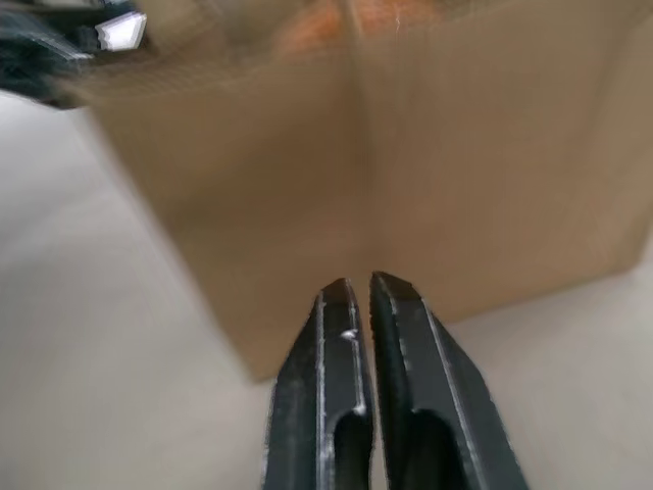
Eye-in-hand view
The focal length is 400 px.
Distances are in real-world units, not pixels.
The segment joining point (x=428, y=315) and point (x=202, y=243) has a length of 60 millimeters.
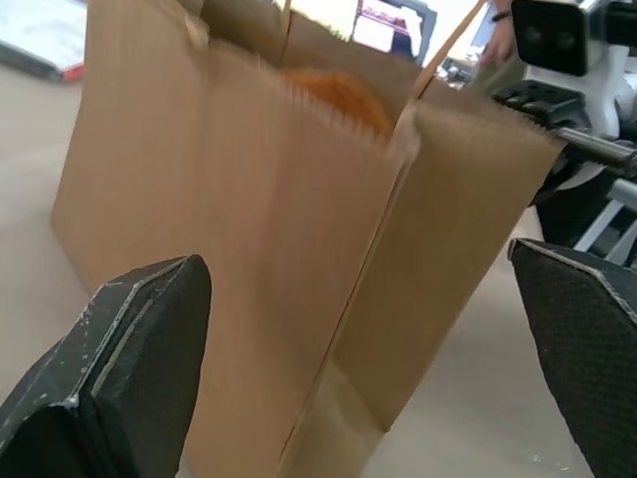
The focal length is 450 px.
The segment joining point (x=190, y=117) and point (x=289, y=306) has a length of 72 millimeters.
